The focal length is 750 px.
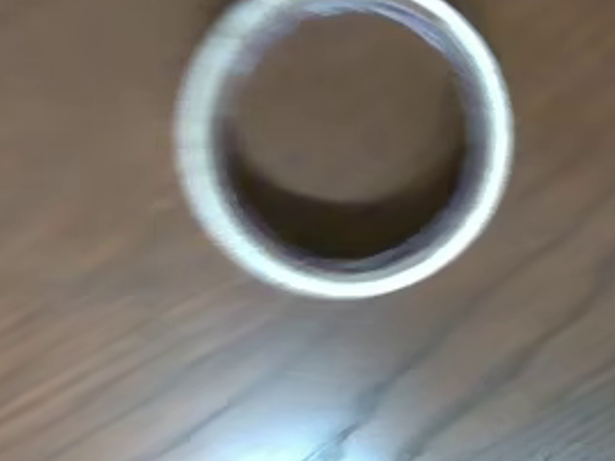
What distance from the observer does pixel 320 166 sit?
23.4cm

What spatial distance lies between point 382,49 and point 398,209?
0.162ft

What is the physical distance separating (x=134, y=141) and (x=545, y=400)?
15.8cm

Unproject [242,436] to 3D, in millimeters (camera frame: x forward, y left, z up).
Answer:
(248, 22, -70)

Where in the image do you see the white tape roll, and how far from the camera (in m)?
[198,145], 0.219 m

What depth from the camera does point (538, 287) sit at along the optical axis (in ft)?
0.780

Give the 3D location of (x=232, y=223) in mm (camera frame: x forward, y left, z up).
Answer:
(217, 21, 2)

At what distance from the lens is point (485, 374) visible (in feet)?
0.796

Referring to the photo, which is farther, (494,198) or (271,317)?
(271,317)

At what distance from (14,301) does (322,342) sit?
10.1 centimetres

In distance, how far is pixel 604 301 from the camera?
0.780 feet

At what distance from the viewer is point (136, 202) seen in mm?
238

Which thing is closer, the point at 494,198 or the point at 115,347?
the point at 494,198

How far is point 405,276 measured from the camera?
21.6 centimetres

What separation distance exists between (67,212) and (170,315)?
46mm

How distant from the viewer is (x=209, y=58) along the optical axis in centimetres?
22.9

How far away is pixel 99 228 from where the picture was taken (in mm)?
239

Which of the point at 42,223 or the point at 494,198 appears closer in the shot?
the point at 494,198
